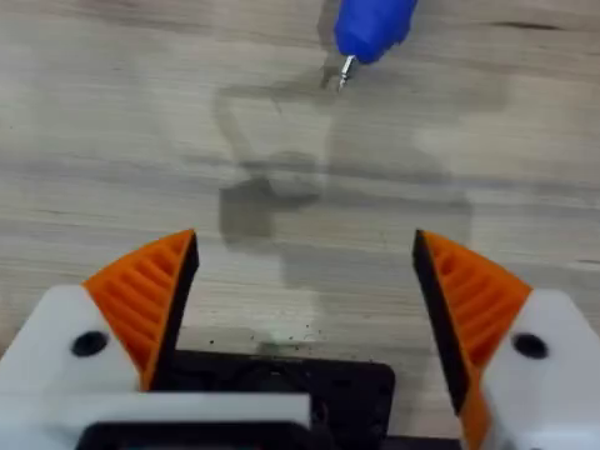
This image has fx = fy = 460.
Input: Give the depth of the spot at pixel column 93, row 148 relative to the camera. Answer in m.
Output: The spot at pixel column 93, row 148 is at a depth of 0.336 metres.
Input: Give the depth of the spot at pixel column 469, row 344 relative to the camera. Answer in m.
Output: The spot at pixel column 469, row 344 is at a depth of 0.120 metres.
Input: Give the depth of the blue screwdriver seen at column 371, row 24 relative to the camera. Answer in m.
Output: The blue screwdriver seen at column 371, row 24 is at a depth of 0.285 metres.
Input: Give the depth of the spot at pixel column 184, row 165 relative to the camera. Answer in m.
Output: The spot at pixel column 184, row 165 is at a depth of 0.343 metres.
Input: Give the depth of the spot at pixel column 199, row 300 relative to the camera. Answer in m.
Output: The spot at pixel column 199, row 300 is at a depth of 0.373 metres.
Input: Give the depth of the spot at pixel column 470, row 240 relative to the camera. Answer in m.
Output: The spot at pixel column 470, row 240 is at a depth of 0.372 metres.
